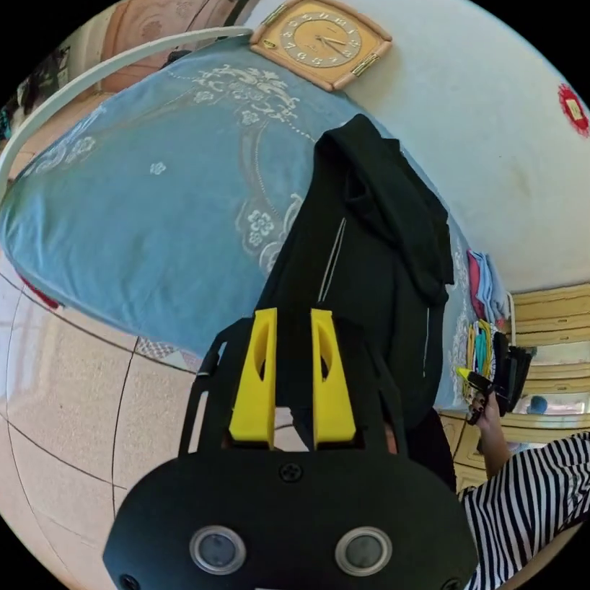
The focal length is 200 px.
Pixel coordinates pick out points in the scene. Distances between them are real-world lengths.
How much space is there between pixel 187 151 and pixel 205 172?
0.060 meters

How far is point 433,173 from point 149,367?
5.627ft

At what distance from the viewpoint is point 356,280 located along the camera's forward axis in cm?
39.7

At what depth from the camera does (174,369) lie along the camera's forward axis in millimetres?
769

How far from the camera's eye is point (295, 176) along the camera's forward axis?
0.378 metres

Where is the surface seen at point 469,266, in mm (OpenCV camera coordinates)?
(1146, -221, 1038)

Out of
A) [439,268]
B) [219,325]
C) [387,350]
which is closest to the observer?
[219,325]

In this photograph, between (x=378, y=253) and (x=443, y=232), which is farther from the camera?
(x=443, y=232)

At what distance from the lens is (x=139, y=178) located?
222 mm

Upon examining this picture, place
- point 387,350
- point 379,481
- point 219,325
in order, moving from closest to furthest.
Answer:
point 379,481 < point 219,325 < point 387,350

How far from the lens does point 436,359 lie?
1.723 ft

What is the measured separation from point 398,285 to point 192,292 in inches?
17.62

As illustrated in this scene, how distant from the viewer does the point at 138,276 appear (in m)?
0.209

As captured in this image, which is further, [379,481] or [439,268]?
[439,268]

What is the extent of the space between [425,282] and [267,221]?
484 mm

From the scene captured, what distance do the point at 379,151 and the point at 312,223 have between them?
36.9 cm

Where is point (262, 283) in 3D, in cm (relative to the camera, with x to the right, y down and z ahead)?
(-4.7, -1.8, 29.8)

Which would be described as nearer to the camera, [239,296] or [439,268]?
[239,296]

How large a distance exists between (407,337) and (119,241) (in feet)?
1.957

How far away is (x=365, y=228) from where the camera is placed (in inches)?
17.48

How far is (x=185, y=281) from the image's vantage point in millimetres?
240

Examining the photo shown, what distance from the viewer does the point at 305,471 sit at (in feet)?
0.138

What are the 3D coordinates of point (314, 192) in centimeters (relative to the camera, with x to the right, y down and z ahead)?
(3.9, -20.8, 38.6)
